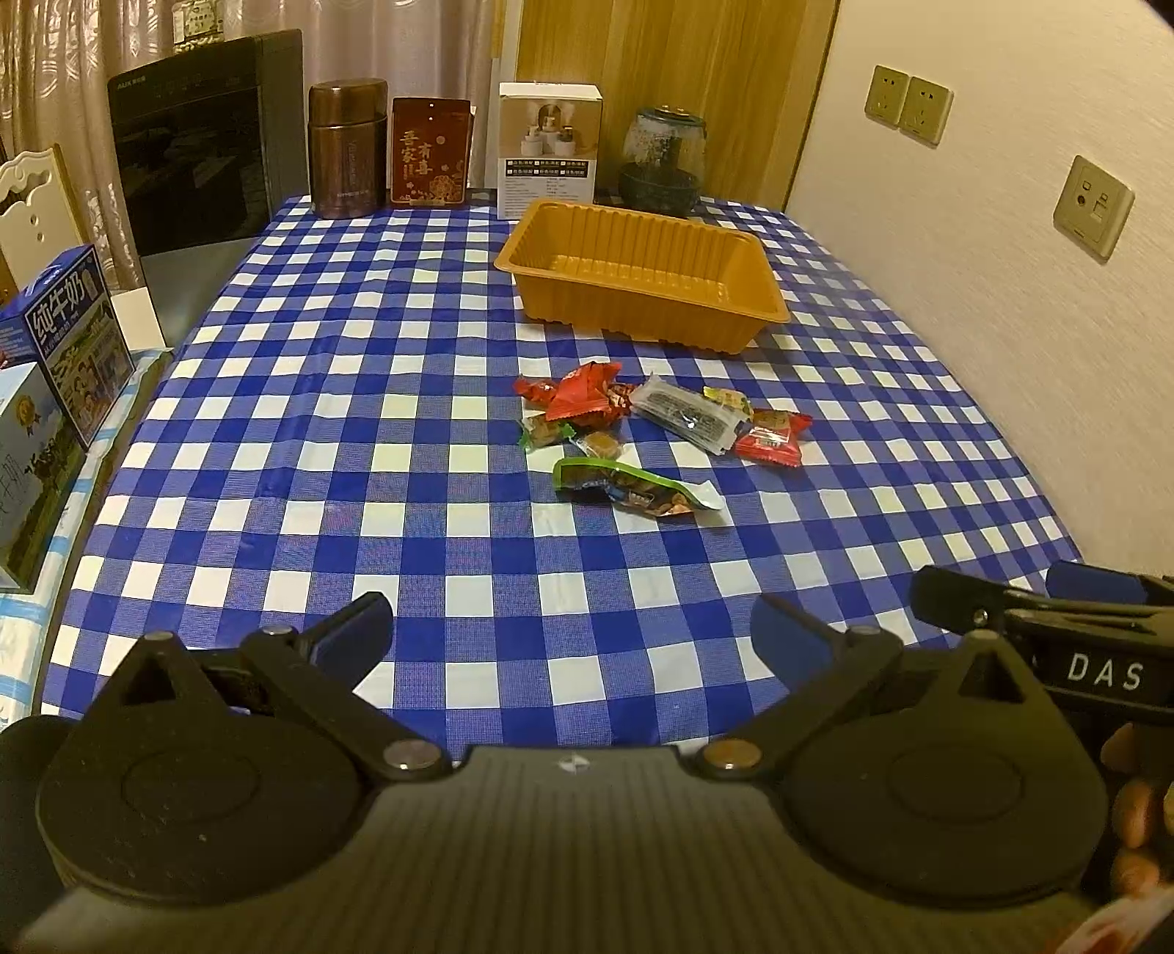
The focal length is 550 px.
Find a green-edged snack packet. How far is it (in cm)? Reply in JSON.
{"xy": [625, 485], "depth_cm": 35.3}
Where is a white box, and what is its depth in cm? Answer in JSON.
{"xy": [548, 130], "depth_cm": 61.8}
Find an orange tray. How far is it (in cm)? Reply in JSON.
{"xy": [617, 263], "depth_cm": 63.1}
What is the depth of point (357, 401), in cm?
41.2
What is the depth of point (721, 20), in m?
0.619
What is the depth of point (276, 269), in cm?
54.9
